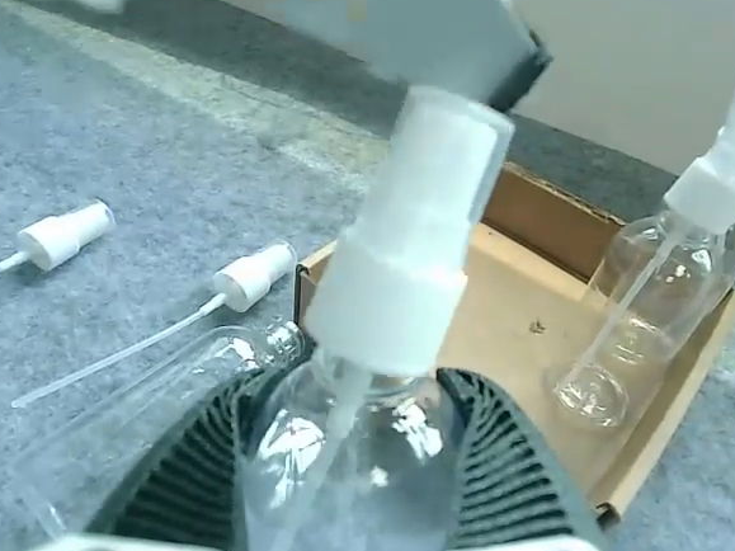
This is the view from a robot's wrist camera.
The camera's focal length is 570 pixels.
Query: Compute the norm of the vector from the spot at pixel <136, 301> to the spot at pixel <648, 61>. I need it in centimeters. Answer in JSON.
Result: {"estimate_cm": 36.6}
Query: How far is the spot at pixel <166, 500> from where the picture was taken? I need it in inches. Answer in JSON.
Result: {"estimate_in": 3.3}
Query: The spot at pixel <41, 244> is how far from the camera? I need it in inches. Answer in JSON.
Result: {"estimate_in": 10.8}
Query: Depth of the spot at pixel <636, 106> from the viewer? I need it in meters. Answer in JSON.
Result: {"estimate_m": 0.413}
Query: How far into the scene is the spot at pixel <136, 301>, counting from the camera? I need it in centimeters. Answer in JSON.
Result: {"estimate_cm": 27.9}
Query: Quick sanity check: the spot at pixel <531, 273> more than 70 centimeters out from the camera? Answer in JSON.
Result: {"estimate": false}
